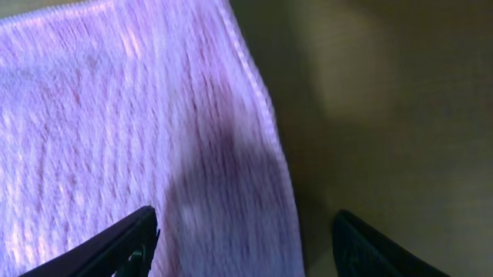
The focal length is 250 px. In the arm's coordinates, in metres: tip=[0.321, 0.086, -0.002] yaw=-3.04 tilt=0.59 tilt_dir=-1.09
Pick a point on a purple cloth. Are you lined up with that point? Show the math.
Purple cloth: pixel (137, 123)
Going straight down, the gripper lands at: (246, 226)
Gap right in the image ≈ -0.052 m
Gap up in the image ≈ 0.043 m
Image right, in the arm's axes = (cos(yaw), sin(yaw)) = (cos(-3.04), sin(-3.04)) = (-0.995, -0.101)
Image up, in the arm's axes = (-sin(yaw), cos(yaw)) = (0.101, -0.995)
Move = gap right * image right + gap up * image up = -0.052 * (-0.995, -0.101) + 0.043 * (0.101, -0.995) = (0.056, -0.038) m
Target = tip + move = (0.321, 0.086) + (0.056, -0.038) = (0.377, 0.048) m
Distance to move = sqrt(0.056^2 + (-0.038)^2) = 0.068 m
Lined up (within 0.02 m)? 0.068 >= 0.02, so no
